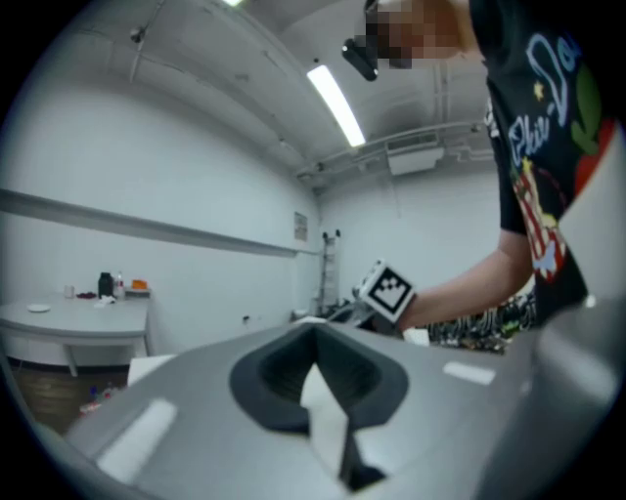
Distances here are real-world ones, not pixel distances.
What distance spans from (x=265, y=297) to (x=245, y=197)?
1495 mm

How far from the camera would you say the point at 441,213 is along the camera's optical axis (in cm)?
217.0

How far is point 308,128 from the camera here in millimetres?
2033

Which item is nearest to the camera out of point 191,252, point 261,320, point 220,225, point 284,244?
point 191,252

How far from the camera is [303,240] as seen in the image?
296.2 centimetres

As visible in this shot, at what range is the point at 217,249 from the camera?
5.245 ft

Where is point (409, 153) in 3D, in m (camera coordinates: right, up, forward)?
(1.549, 1.561, 1.918)

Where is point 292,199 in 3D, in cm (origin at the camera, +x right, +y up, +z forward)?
(-41.9, 97.0, 279.0)

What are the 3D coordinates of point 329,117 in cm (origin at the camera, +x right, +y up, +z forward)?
(22.0, 197.2, 177.1)

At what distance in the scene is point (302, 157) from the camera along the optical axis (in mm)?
2424

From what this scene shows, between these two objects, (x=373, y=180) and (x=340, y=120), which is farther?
(x=373, y=180)

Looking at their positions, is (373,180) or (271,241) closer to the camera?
(271,241)

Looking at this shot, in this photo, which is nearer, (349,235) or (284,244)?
(284,244)

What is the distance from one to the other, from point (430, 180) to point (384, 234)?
4.795 feet

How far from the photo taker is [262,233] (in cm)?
212.0

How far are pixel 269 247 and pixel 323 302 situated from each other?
1.729 metres

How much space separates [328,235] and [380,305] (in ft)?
10.498

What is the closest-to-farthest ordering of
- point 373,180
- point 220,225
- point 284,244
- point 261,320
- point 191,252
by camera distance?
point 191,252, point 220,225, point 261,320, point 284,244, point 373,180

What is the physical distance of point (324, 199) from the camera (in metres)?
3.540

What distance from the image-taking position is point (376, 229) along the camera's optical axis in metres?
2.815

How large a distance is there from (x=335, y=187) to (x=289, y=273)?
230.3cm

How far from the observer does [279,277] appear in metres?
2.408

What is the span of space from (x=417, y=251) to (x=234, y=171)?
322.9 centimetres
